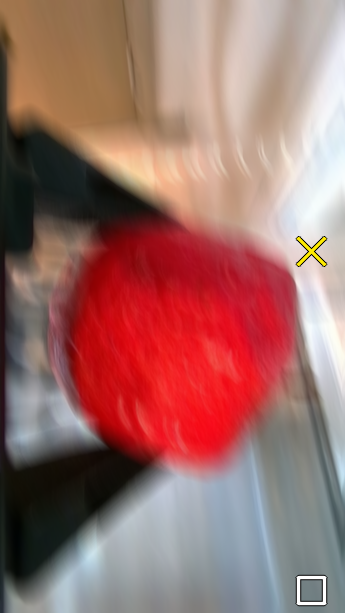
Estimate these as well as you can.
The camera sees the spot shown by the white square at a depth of 23 cm.
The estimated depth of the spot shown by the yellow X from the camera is 27 cm.
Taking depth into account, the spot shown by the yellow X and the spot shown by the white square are 26 cm apart.
